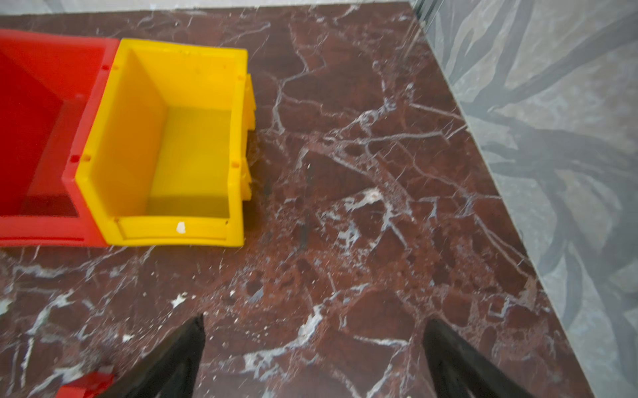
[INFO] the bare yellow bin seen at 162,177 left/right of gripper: Left
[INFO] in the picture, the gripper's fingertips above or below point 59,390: Above
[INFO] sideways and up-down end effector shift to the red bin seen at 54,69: 26.5 cm left / 9.7 cm up
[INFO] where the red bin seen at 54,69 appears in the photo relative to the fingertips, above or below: Above
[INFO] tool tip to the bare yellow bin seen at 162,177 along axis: 17.8 cm
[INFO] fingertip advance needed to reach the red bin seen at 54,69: 20.8 cm
